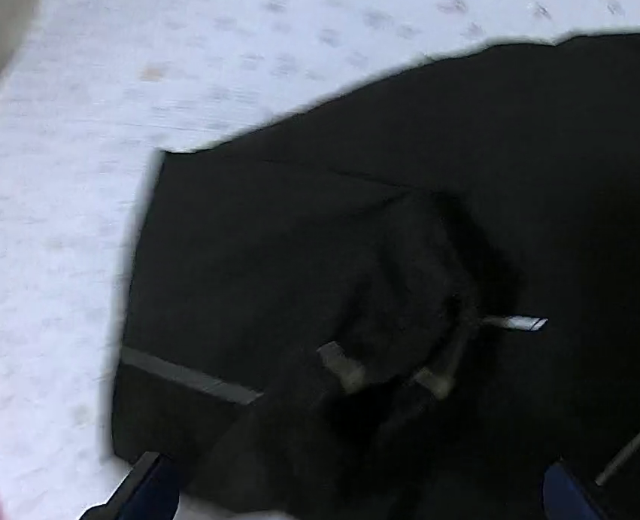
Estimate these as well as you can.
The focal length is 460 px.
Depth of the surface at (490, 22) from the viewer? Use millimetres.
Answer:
238 millimetres
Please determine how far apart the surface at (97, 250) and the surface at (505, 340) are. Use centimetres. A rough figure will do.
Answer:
38 centimetres
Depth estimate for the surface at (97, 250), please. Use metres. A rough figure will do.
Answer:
0.41 metres
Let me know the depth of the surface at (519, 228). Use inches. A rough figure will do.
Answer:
7 inches
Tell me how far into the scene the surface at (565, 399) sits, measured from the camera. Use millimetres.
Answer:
153 millimetres
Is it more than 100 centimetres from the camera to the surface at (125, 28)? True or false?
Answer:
false
